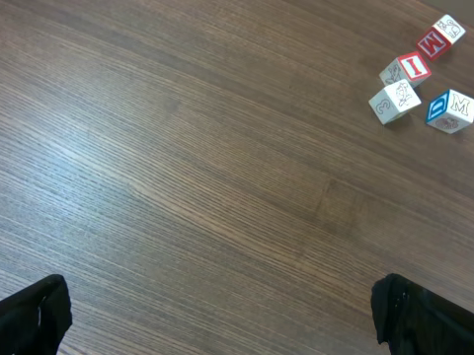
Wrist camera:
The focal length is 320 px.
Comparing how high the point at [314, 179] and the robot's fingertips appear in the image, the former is higher.
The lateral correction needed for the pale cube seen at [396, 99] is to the right.
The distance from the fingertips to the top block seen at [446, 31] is 40.4 cm.
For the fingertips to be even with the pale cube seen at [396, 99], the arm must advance 24.6 cm.
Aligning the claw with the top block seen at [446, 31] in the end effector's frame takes 24.2 cm to the right and 6.5 cm up.
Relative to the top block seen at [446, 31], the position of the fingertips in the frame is lower.
